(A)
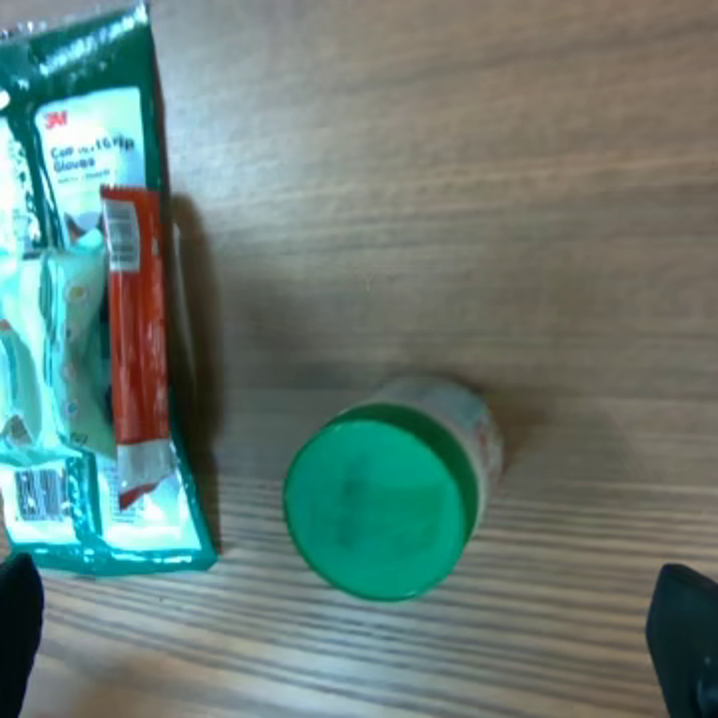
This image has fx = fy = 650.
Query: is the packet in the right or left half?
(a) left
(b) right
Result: a
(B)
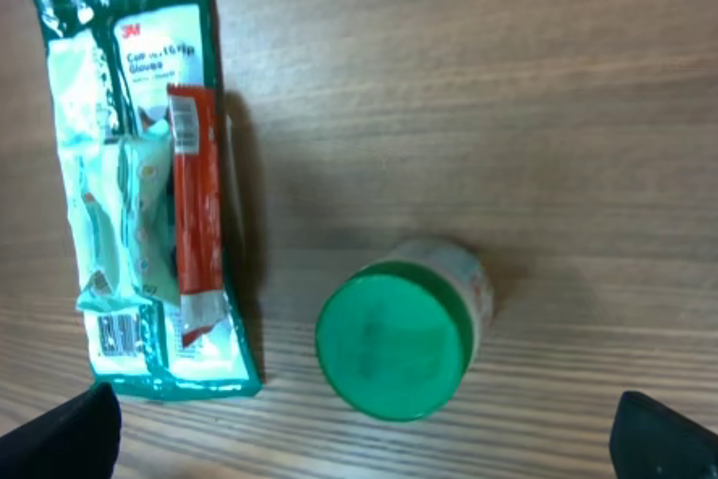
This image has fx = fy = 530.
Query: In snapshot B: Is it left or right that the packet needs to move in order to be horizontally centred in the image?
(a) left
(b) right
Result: b
